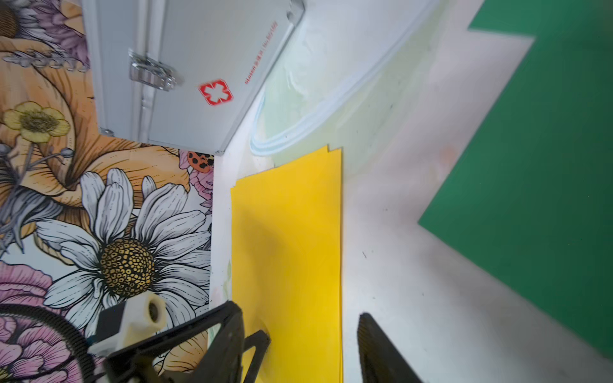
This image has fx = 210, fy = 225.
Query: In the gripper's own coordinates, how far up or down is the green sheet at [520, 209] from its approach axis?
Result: up 4.6 cm
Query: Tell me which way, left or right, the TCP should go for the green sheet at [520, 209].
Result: right
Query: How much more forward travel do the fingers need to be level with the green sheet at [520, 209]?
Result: 1.4 cm
